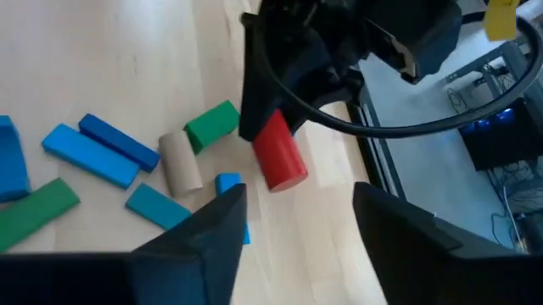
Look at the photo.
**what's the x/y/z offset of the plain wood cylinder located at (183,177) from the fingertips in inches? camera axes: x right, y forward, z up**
[-3.7, 6.1, -0.2]

